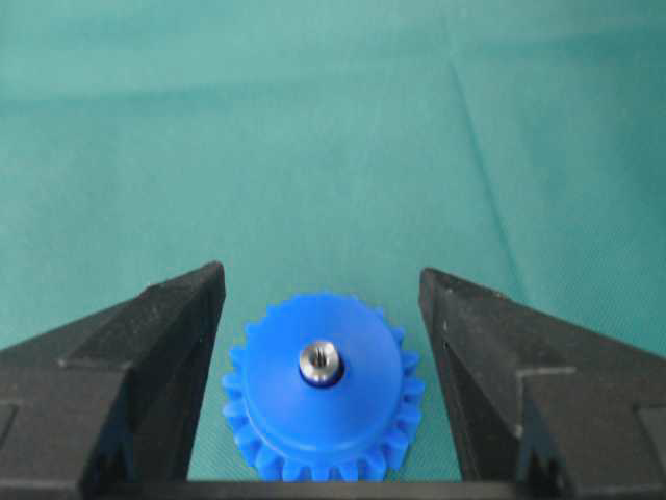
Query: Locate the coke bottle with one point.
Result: I can't spot any coke bottle.
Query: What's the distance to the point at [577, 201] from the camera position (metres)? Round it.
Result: It's about 0.28 m away.
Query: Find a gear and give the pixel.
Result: [322, 423]
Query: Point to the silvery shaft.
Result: [319, 361]
